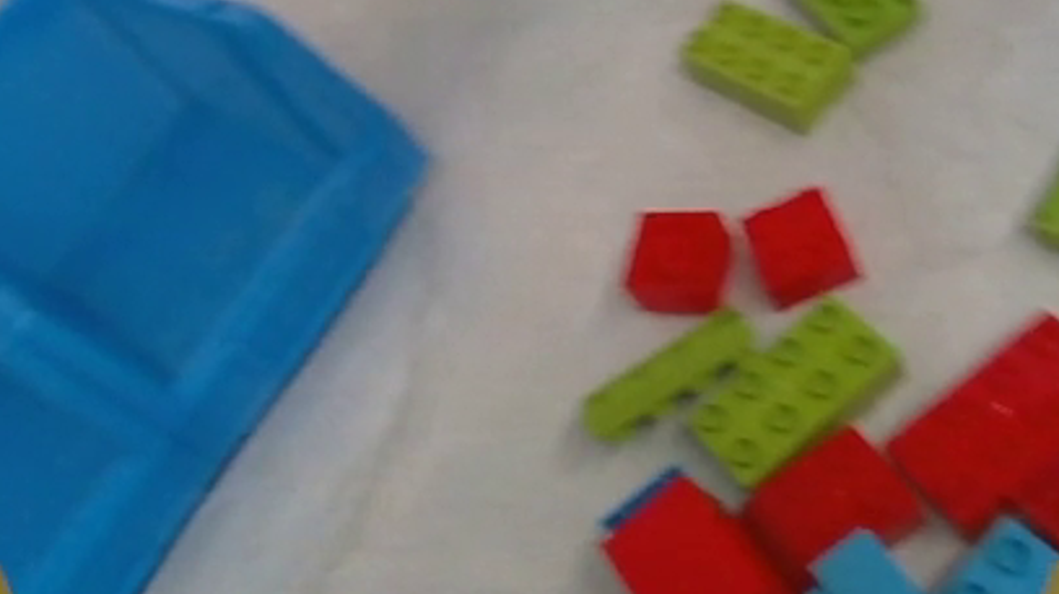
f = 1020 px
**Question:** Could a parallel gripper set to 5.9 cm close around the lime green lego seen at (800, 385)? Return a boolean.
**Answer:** True

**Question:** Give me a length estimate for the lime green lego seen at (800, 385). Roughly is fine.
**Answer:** Approx. 6 cm.

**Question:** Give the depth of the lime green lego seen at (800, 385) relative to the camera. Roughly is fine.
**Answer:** Approx. 32 cm.

